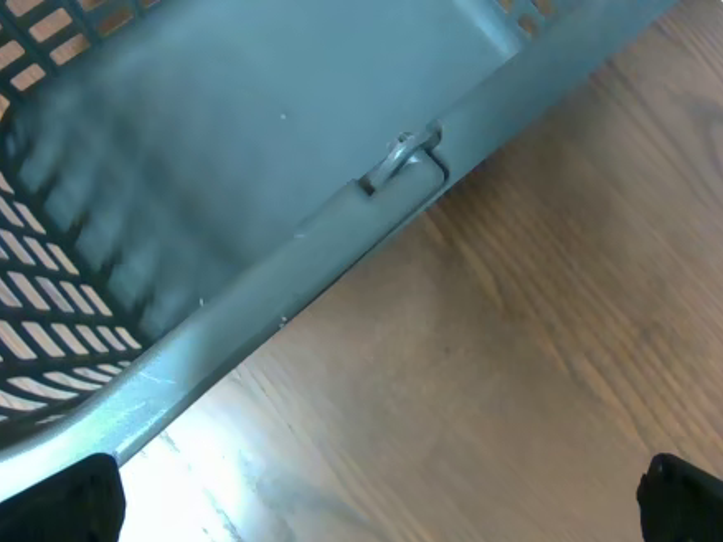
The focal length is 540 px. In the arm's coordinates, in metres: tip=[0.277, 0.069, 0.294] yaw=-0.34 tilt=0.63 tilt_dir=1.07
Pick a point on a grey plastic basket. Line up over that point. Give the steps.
Grey plastic basket: at (111, 209)
Where the gripper would land: (326, 413)
Offset right in the picture ≈ -0.158 m
Offset up in the picture ≈ 0.144 m
Picture right, in the arm's axes = (cos(yaw), sin(yaw)) = (cos(-0.34), sin(-0.34)) = (0.943, -0.333)
Picture up, in the arm's axes = (-sin(yaw), cos(yaw)) = (0.333, 0.943)
Move = offset right · picture right + offset up · picture up = -0.158 · (0.943, -0.333) + 0.144 · (0.333, 0.943) = (-0.101, 0.188) m
Goal = tip + move = (0.277, 0.069) + (-0.101, 0.188) = (0.176, 0.257) m
Length of the move = √((-0.101)² + 0.188²) = 0.213 m
Lined up to begin with (within 0.02 m)? 0.213 ≥ 0.02, so no
